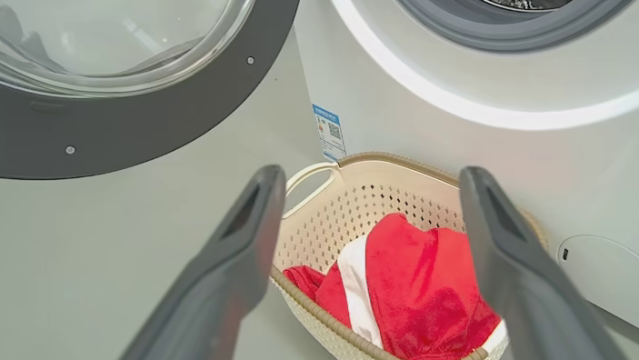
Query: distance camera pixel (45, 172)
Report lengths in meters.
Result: around 0.410 meters
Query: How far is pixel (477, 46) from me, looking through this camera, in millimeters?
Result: around 412 millimeters
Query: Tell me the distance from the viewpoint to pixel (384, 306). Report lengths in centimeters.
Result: around 42.5 centimeters
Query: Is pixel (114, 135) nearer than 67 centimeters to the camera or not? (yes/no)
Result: yes
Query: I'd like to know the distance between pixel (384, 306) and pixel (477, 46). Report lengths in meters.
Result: around 0.262 meters
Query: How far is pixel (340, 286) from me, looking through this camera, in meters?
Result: around 0.465 meters
